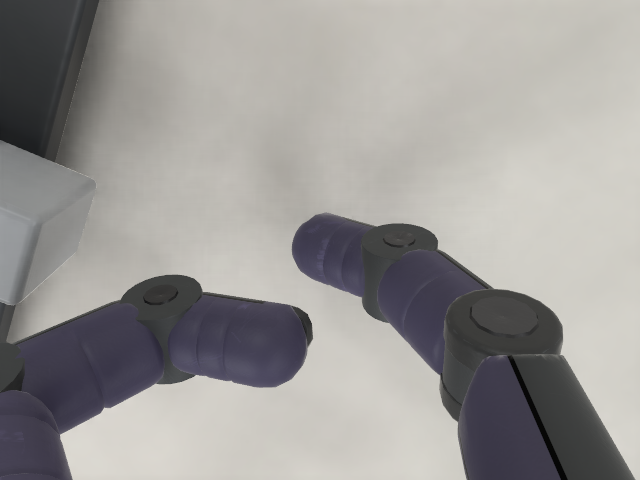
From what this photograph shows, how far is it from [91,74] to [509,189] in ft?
0.40

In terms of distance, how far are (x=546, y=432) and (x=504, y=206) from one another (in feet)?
0.32

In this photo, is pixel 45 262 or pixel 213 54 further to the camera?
pixel 213 54

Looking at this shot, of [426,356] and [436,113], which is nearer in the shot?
[426,356]

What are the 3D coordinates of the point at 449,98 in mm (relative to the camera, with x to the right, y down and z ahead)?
(35, -39, 142)

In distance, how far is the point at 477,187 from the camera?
0.15 metres

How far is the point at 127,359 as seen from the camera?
94 millimetres

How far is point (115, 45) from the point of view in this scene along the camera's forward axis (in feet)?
0.45

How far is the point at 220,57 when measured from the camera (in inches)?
5.44

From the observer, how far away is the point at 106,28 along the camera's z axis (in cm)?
13.6

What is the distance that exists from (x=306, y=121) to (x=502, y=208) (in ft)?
0.21

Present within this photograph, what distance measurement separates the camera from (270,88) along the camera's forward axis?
0.14 metres

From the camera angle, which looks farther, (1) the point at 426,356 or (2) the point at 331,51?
(2) the point at 331,51

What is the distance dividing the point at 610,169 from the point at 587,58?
1.28 inches

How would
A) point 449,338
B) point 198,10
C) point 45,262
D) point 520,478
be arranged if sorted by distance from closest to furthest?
point 520,478 < point 449,338 < point 45,262 < point 198,10

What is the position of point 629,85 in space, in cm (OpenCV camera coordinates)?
(8.3, -4.2, 14.0)

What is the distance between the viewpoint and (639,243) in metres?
0.16

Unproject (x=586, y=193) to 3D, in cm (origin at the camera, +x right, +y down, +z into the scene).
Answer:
(7.8, -1.4, 15.2)

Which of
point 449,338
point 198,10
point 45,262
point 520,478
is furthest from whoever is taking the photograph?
point 198,10

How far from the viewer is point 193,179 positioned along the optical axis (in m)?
0.15

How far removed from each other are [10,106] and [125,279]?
0.191 feet

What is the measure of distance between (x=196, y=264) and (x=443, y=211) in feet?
0.25

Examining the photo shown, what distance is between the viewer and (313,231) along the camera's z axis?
4.98 inches
